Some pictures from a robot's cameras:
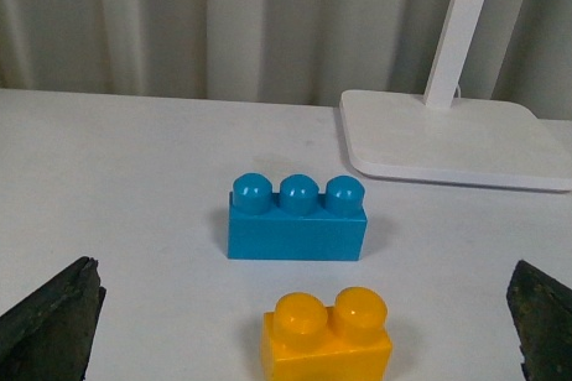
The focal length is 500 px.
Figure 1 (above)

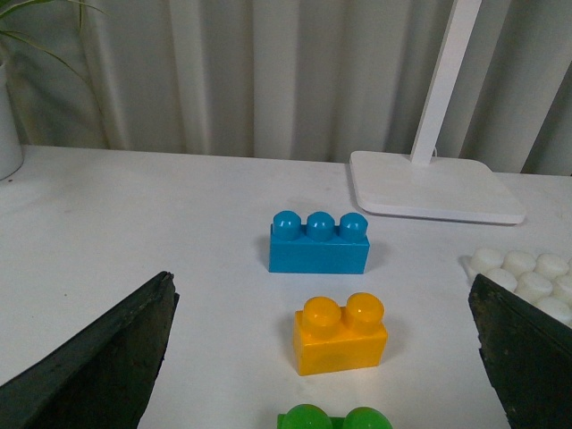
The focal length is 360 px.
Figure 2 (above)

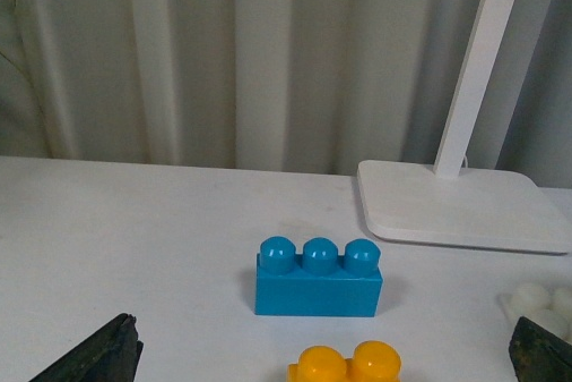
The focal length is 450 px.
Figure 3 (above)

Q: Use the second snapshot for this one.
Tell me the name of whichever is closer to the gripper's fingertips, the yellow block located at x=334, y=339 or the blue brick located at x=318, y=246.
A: The yellow block.
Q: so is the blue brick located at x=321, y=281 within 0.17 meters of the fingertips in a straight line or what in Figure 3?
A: No.
